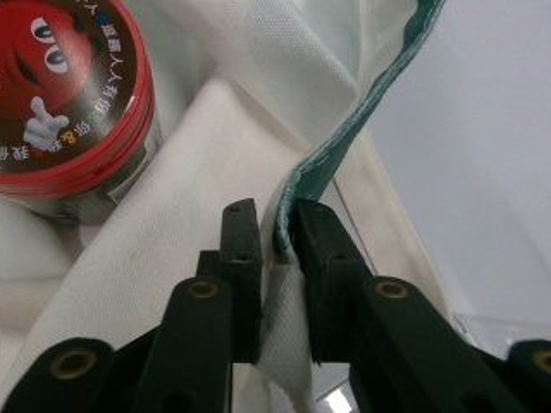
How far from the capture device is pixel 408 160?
0.637 ft

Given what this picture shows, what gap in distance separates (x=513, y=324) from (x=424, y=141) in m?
0.098

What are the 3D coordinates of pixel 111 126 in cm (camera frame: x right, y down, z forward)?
(-4.2, -2.0, 9.2)

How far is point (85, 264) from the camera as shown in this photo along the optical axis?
0.332 ft

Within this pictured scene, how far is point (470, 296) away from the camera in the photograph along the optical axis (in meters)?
0.186

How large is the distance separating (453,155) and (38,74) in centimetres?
18.8

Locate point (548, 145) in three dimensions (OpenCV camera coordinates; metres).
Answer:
(0.147, -0.033, 0.214)

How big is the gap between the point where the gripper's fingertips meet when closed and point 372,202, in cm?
8.7

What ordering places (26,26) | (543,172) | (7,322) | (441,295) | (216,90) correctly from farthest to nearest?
(543,172) > (441,295) > (216,90) > (7,322) > (26,26)

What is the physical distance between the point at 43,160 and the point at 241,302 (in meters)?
0.059

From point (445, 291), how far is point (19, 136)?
181 millimetres

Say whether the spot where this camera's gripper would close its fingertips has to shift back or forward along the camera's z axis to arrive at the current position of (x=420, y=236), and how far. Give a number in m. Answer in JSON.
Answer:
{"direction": "forward", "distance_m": 0.074}

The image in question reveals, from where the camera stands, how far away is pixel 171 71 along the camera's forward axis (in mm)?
173

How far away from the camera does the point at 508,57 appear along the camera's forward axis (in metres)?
0.221

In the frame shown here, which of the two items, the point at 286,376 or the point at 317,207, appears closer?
the point at 286,376

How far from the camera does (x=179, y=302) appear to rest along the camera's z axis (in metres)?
0.065

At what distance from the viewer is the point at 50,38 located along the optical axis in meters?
0.090

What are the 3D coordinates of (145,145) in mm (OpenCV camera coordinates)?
(-41, -19, 114)

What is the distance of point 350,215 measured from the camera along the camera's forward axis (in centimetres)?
18.1

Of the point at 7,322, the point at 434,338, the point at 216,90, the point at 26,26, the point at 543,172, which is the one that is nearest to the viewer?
the point at 434,338

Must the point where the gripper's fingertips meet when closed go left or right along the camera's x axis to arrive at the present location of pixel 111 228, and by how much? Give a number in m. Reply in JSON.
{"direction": "left", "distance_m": 0.048}

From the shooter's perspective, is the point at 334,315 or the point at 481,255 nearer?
the point at 334,315

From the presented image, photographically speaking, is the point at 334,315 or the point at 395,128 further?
the point at 395,128

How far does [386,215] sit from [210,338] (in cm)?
14.4

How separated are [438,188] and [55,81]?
0.569 ft

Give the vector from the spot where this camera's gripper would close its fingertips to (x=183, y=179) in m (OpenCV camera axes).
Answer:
(-0.032, -0.016, 0.016)

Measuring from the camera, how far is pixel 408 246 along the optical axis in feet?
0.602
